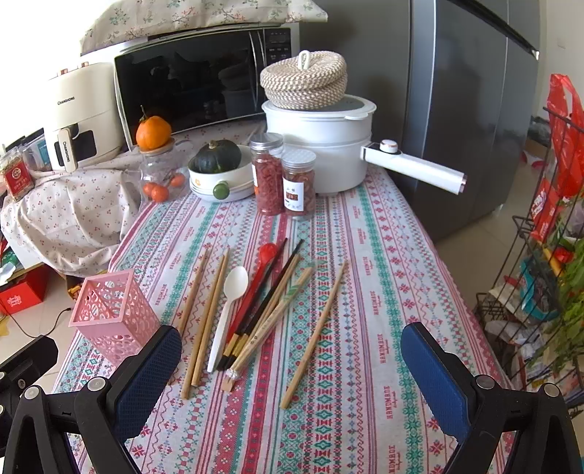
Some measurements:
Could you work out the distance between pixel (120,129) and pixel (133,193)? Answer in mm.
217 millimetres or so.

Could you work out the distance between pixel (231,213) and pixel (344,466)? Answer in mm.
465 millimetres or so.

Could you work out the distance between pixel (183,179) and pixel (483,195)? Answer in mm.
1118 millimetres or so.

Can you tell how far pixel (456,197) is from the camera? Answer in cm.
It's about 77.6 centimetres away.

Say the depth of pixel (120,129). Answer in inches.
About 24.0 inches.

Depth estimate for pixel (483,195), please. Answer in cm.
Approximately 90.3 centimetres.

